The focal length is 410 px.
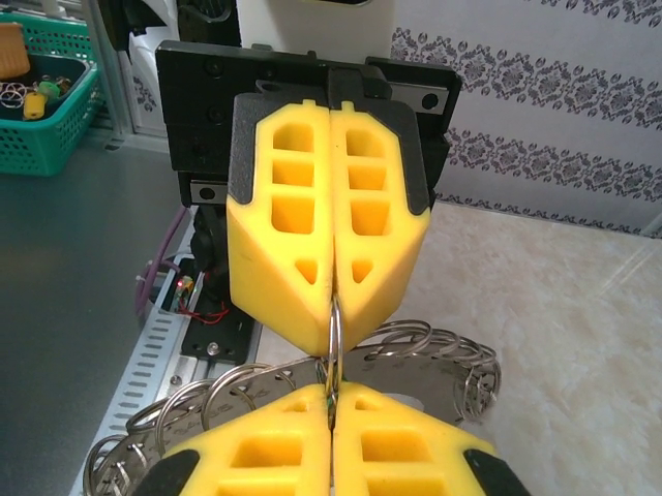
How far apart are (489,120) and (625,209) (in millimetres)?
352

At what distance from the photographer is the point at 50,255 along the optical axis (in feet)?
1.632

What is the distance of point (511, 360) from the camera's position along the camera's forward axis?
505 millimetres

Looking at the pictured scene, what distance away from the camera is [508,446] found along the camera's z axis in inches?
16.86

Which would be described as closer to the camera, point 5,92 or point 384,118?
point 384,118

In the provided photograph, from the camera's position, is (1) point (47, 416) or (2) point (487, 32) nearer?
(1) point (47, 416)

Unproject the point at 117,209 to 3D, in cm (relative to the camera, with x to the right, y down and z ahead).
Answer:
(-30.0, -6.1, 56.8)

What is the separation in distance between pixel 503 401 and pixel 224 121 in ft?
1.499

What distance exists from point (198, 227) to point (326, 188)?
13.14 inches

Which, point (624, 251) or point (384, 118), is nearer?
point (384, 118)

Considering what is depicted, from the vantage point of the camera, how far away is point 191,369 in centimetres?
43.0

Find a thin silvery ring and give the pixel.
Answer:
(334, 329)

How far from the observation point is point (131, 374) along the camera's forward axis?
1.365 ft

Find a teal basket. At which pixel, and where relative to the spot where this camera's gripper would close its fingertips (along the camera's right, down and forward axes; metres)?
(47, 115), offset (-0.382, -0.219, 0.446)

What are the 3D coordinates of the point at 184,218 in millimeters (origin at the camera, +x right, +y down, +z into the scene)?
(-208, -48, 576)

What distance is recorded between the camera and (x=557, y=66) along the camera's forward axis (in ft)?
1.949

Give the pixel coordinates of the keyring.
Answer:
(450,346)

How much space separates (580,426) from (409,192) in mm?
491

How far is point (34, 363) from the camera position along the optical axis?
407mm

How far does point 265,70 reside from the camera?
0.125 m
